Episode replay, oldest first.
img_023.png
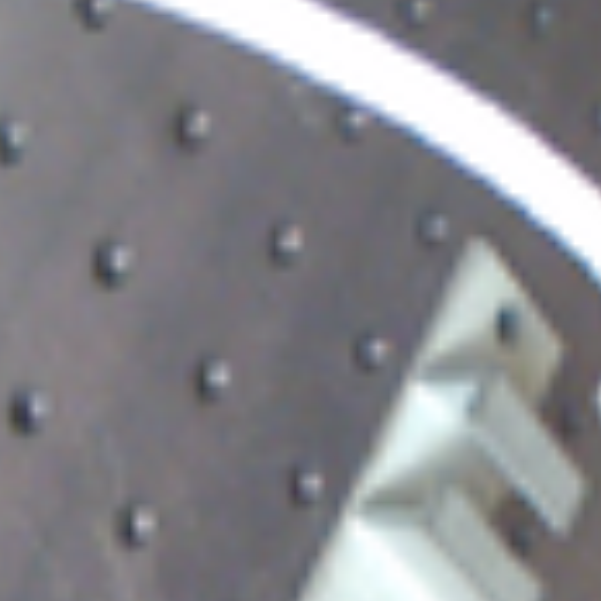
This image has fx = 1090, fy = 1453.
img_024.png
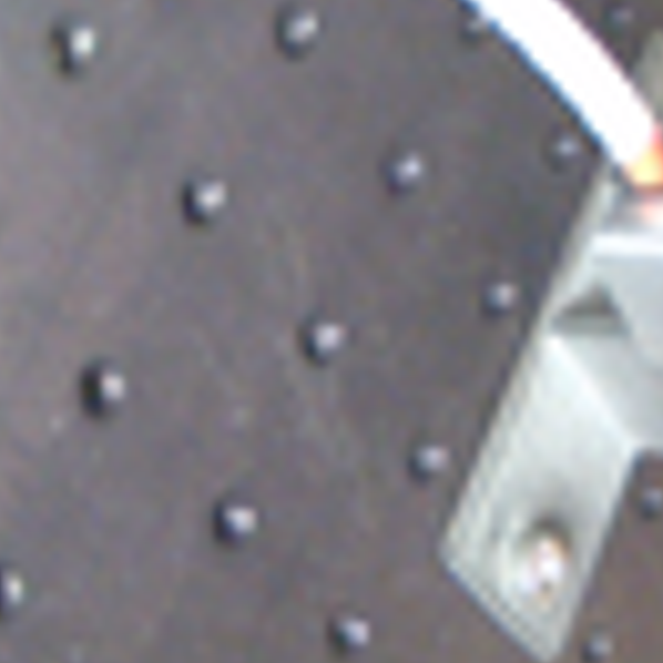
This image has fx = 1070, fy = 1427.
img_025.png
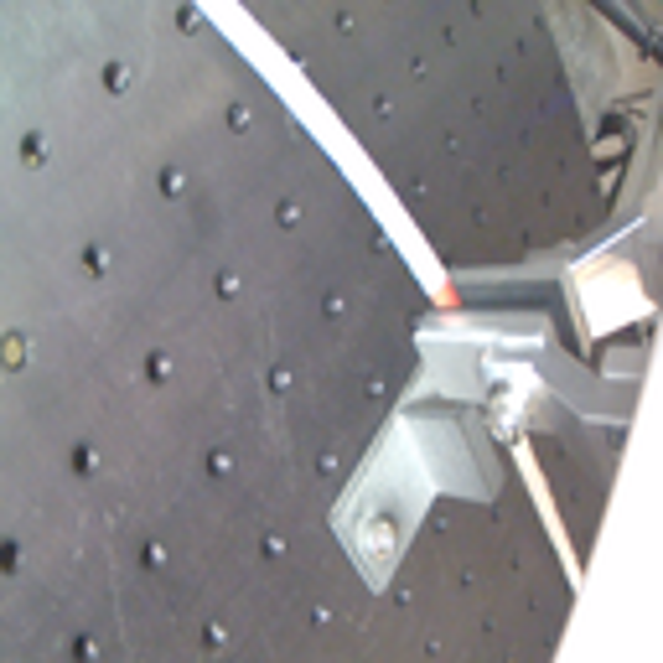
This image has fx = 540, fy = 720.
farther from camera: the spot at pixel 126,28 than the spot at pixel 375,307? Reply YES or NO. NO
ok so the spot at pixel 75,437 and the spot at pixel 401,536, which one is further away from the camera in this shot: The spot at pixel 401,536 is deeper.
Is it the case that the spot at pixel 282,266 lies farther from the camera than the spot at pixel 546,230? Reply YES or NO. NO
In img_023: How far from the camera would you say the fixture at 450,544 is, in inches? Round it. The fixture at 450,544 sits about 7 inches away.
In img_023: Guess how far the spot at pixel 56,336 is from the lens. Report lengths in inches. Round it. 7 inches.
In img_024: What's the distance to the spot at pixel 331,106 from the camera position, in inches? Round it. 6 inches or so.
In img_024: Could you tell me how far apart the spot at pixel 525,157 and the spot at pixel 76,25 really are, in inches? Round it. Just about 3 inches.
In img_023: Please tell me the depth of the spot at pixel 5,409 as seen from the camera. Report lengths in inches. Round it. It's about 7 inches away.
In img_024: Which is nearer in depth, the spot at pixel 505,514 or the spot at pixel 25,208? The spot at pixel 25,208 is closest.
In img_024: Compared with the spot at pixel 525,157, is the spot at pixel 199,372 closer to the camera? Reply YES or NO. YES
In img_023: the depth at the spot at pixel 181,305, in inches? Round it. Looks like 8 inches.
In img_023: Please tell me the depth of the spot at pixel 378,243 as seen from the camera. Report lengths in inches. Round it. The depth is 9 inches.
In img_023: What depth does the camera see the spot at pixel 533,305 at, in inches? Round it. The camera is 9 inches from the spot at pixel 533,305.
